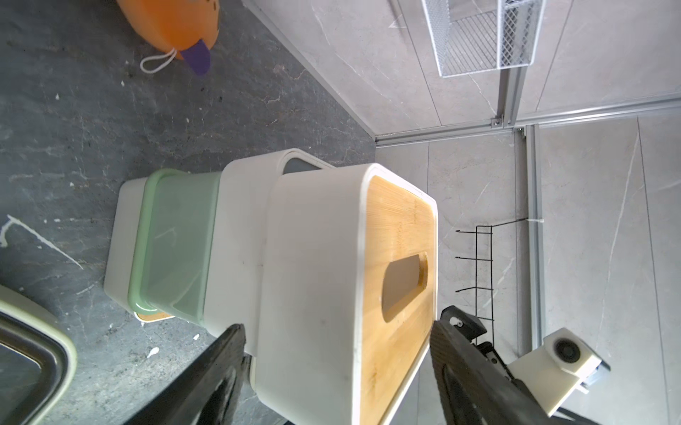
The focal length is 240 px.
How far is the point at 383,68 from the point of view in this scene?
0.581 meters

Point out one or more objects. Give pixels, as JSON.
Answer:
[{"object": "grey lid", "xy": [48, 329]}]

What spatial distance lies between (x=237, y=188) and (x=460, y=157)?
0.806 m

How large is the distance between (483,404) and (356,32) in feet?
1.880

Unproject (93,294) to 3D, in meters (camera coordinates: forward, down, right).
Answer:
(0.252, 0.091, -0.260)

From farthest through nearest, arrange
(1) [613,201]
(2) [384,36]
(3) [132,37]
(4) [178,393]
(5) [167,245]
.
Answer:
(1) [613,201], (2) [384,36], (3) [132,37], (5) [167,245], (4) [178,393]

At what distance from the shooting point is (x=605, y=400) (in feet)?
1.791

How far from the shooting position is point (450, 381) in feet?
0.273

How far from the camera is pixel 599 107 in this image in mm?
622

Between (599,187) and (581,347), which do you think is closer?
(581,347)

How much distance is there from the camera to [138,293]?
204 mm

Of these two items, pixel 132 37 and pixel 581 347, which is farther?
pixel 132 37

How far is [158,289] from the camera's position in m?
0.193

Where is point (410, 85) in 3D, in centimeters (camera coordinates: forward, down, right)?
(63.3, -29.3, 18.8)

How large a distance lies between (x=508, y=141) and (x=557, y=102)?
0.137 meters

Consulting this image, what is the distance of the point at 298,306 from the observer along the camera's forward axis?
0.118 metres

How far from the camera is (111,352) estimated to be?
26.5 centimetres
